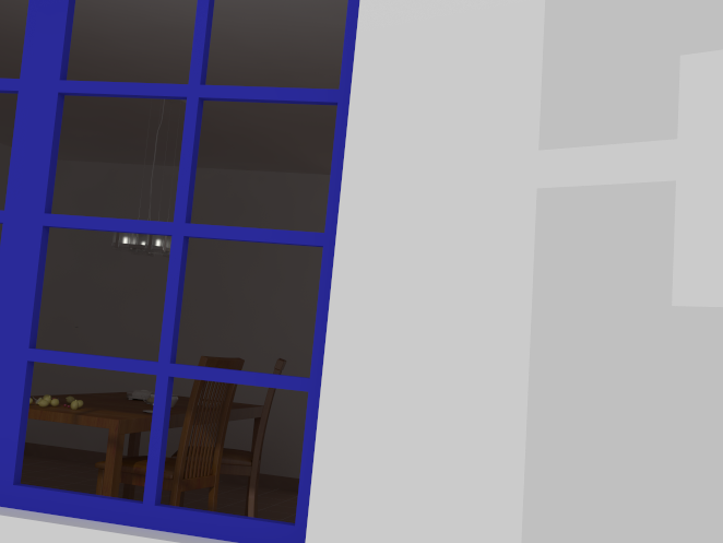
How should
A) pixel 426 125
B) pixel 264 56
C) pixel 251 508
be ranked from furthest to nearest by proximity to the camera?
pixel 251 508, pixel 264 56, pixel 426 125

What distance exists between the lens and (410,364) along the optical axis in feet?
6.81

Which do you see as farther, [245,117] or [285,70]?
[245,117]

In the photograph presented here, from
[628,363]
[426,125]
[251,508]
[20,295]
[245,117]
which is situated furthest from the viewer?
[245,117]

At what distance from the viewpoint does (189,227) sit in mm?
2347

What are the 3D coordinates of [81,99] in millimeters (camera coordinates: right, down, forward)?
(-1691, -1035, 6005)

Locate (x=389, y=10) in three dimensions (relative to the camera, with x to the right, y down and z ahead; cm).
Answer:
(6, -58, 217)

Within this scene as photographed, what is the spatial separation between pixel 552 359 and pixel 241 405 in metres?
4.25

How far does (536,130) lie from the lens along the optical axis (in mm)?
2049

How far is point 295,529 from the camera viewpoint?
220 centimetres

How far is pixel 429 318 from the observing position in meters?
2.07

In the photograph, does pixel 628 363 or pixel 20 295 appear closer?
pixel 628 363

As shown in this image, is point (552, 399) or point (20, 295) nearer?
point (552, 399)

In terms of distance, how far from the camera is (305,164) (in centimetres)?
738

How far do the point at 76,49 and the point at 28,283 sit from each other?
2743mm

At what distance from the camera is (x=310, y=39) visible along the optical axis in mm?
4307

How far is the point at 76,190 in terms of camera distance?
329 inches

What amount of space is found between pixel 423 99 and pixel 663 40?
1.70 feet

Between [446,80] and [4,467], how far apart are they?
4.67 ft

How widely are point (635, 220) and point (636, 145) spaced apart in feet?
0.51

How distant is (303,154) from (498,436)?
5175 millimetres

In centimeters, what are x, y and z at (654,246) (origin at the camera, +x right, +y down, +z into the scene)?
(60, -5, 196)

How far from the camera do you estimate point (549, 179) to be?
203 cm
